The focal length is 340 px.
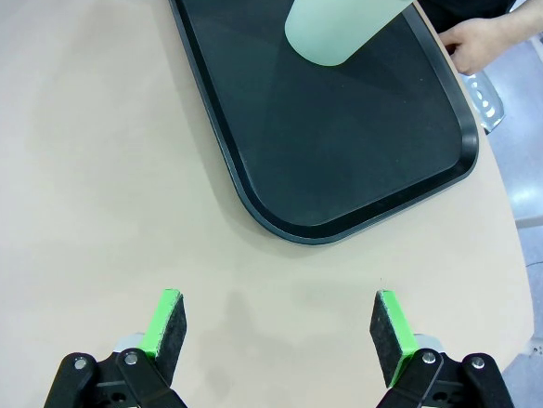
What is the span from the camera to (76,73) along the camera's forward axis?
0.724 ft

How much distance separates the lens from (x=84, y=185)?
213mm

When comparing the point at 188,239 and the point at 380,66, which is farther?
the point at 380,66

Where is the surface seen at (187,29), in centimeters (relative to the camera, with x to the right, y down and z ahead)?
(-6.9, -14.1, 24.1)

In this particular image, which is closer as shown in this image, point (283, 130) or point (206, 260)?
point (206, 260)

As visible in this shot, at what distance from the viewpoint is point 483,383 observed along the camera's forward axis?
0.234 ft

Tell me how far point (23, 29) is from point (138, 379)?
30.6 cm

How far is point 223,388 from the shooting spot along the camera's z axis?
21.6 centimetres

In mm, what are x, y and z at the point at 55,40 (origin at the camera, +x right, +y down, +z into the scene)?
(-184, -138, 218)

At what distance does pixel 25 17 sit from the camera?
211mm

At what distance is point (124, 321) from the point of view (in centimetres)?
20.6

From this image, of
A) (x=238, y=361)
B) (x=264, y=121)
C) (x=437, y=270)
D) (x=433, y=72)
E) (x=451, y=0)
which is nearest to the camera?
(x=238, y=361)

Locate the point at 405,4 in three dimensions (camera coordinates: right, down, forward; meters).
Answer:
(0.090, -0.135, 0.185)

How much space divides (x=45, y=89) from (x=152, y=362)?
0.234 meters

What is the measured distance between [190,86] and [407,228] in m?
0.214

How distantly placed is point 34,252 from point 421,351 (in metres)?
0.239

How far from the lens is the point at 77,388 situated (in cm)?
6.9

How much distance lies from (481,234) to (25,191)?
1.344 ft

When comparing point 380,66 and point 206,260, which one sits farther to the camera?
point 380,66

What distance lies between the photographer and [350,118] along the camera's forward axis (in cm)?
27.3

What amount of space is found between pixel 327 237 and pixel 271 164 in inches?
2.66

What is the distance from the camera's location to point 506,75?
1.585 m

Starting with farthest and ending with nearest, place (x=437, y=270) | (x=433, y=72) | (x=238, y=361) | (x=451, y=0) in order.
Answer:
(x=451, y=0) > (x=433, y=72) > (x=437, y=270) > (x=238, y=361)
